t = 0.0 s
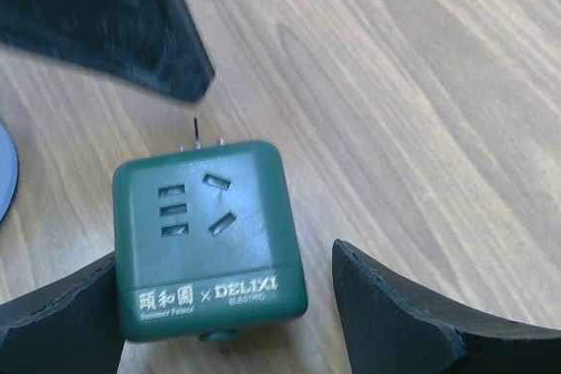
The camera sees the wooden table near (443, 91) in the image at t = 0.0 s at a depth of 19.0 centimetres.
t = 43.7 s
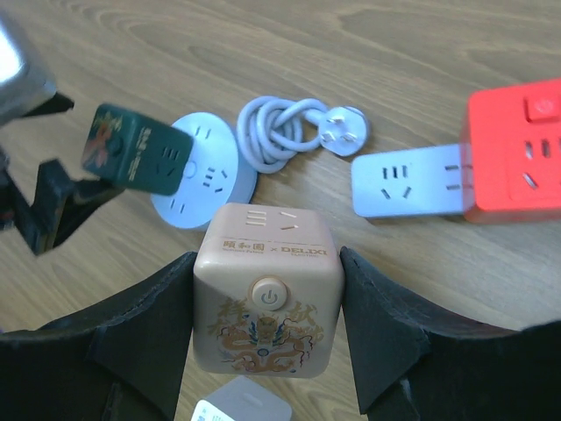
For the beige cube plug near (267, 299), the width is 5.3 centimetres.
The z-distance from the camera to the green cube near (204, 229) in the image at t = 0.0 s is 11.6 centimetres.
